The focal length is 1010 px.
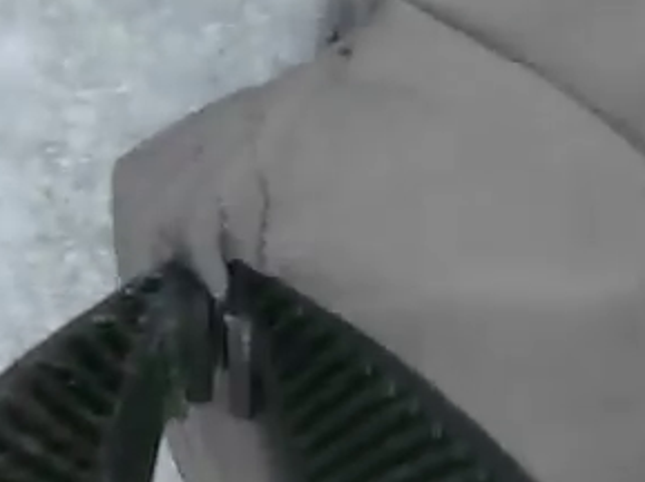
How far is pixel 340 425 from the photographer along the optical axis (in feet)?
0.334

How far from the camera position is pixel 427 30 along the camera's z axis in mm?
127

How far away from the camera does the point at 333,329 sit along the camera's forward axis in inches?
4.56

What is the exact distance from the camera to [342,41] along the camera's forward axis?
0.126 m

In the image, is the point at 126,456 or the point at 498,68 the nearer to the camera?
the point at 126,456

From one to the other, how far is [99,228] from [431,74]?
0.049 metres

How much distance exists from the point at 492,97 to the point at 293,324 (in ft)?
0.131

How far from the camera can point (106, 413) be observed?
4.04 inches

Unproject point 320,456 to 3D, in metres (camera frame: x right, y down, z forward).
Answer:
(0.000, 0.020, 0.099)

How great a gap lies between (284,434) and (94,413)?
19mm

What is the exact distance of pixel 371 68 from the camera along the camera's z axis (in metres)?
0.130

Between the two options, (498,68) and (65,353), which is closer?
(65,353)

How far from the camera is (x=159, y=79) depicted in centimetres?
12.7

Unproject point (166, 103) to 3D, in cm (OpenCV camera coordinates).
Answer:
(-2.0, -1.8, 12.8)

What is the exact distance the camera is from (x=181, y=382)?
0.124 meters

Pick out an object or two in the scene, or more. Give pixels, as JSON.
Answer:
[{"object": "olive shirt", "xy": [637, 81]}]
